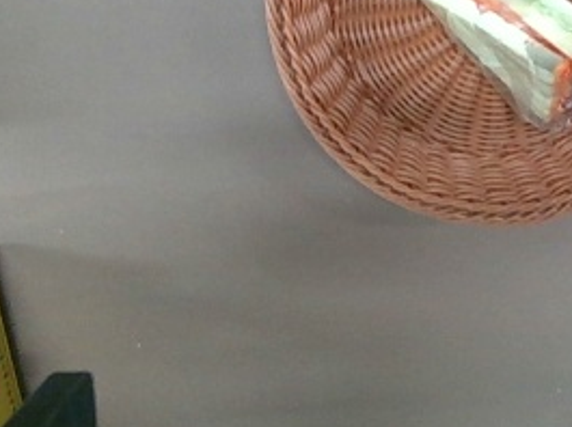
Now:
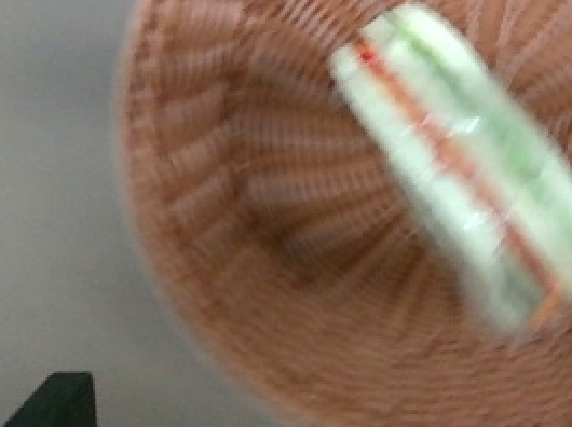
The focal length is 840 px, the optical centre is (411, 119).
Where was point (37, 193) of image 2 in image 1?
[215, 109]
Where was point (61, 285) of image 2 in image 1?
[242, 170]
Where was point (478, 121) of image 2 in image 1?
out of view
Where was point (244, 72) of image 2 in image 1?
out of view
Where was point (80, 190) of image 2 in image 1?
[243, 101]
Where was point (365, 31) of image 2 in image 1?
out of view
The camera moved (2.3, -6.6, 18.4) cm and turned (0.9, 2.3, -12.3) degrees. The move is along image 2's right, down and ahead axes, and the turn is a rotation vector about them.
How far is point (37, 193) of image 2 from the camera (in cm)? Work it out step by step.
Match in image 1: (215, 109)
Lens distortion: small
Corrected for the turn = (215, 109) rotated by (-0.9, -2.3, 12.3) degrees = (185, 77)
Parallax in x = 185 - 37 = 148 px
Pixels from centre = 185 - 411 = -226 px
Depth = (focal length * move right - pixels from centre * move ahead) / parallax = (840 * 2.3 - (-226) * 18.4) / 148 = (1932 - (-4158.4)) / 148 = 6090.4 / 148 = 41.2 cm
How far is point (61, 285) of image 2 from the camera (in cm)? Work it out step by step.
Match in image 1: (242, 170)
Lens distortion: small
Corrected for the turn = (242, 170) rotated by (-0.9, -2.3, 12.3) degrees = (198, 142)
Parallax in y = 142 - 285 = -143 px
Pixels from centre = 142 - 119 = 23 px
Depth = (focal length * move down - pixels from centre * move ahead) / parallax = (840 * (-6.6) - 23 * 18.4) / (-143) = (-5544 - 423.2) / (-143) = -5967.2 / (-143) = 41.7 cm
